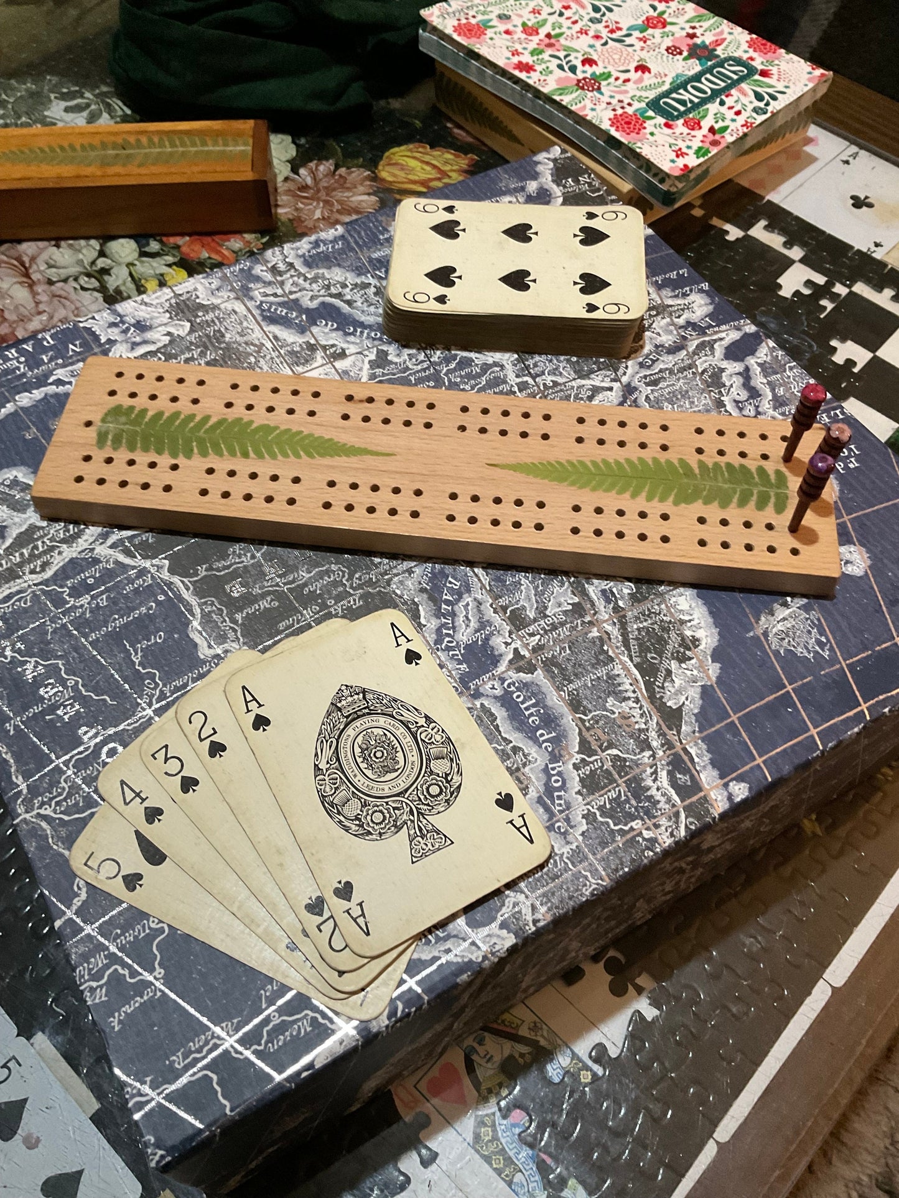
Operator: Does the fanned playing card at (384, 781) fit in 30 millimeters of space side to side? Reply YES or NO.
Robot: NO
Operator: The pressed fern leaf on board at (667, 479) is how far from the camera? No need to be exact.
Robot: 413 millimeters
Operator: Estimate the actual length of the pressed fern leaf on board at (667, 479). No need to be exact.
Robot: 98 millimeters
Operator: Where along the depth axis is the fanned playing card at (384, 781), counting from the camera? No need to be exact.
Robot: 360 millimeters
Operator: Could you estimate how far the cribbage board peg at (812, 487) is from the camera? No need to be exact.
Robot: 388 millimeters
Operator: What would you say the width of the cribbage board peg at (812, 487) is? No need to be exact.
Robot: 7 millimeters
